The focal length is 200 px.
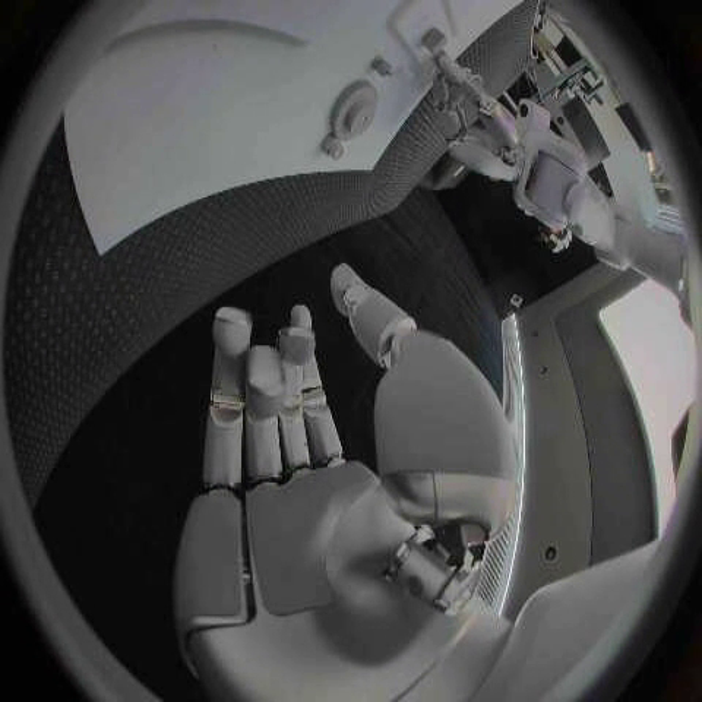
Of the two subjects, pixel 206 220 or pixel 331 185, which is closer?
pixel 206 220

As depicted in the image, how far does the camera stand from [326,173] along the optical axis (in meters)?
0.232

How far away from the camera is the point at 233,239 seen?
194mm

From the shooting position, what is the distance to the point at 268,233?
243mm

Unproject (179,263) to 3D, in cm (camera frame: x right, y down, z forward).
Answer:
(-16.7, -6.9, 14.8)

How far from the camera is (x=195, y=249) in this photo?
0.506 feet

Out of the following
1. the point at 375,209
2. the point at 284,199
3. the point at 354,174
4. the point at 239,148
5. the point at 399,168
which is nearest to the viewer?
the point at 239,148

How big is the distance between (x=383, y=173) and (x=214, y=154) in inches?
14.95

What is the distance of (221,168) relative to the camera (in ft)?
0.366

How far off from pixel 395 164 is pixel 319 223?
21.4cm

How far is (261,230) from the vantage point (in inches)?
8.87

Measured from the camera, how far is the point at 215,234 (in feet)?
0.542

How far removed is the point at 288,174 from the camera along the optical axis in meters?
0.180

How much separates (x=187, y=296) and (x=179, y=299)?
13 millimetres

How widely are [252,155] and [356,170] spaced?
0.211m

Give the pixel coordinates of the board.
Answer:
(221, 132)

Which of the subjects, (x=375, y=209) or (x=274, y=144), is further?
(x=375, y=209)

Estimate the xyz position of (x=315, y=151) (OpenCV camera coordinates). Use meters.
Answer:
(-0.035, -0.179, 0.177)
